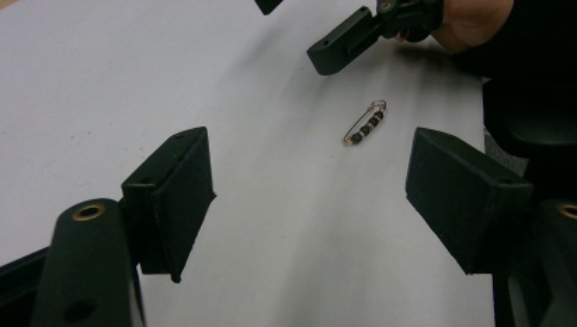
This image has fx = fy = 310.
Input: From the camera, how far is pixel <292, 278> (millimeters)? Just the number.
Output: 167
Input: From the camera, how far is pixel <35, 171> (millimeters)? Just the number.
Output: 209
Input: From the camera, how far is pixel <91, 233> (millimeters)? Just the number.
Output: 65
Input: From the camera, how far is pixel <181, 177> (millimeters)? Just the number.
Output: 84
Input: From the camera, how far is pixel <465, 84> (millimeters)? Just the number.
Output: 268
